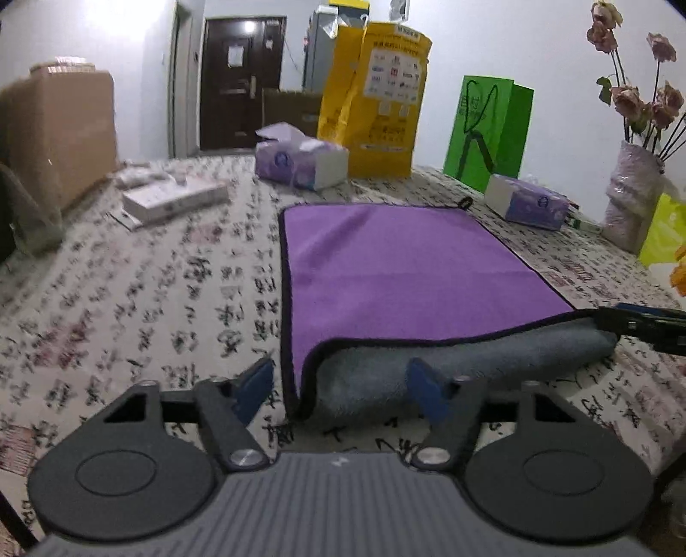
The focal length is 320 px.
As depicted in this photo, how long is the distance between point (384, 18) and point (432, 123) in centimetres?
140.0

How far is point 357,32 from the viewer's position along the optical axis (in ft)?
1.490

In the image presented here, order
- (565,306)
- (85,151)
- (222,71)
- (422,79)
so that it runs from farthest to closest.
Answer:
1. (222,71)
2. (422,79)
3. (85,151)
4. (565,306)

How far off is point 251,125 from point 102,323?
15.339 feet

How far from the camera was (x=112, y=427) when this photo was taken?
2.26 inches

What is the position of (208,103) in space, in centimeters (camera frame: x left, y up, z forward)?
(190.1, 261.7, 375.0)

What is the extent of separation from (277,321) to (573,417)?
19.4 cm

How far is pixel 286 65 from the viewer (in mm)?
3718

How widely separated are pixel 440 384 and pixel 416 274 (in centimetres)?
19.8

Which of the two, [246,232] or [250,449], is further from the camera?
[246,232]

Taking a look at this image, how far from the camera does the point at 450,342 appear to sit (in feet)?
0.679

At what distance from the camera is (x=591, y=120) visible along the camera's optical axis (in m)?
0.627

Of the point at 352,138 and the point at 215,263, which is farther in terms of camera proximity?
the point at 352,138

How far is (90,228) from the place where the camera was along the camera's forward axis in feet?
1.035

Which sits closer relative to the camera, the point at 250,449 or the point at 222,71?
the point at 250,449

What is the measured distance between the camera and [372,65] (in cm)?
45.9

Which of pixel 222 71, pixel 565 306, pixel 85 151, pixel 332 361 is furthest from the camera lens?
pixel 222 71

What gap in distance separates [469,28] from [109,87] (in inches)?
59.10

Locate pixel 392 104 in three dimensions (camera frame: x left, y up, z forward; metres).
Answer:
(-0.091, 0.324, 0.503)

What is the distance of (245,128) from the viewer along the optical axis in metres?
4.081

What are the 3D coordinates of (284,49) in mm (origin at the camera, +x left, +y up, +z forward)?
(804, 3354, 3579)

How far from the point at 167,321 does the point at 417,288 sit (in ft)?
0.668

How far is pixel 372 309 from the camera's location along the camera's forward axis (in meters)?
0.239
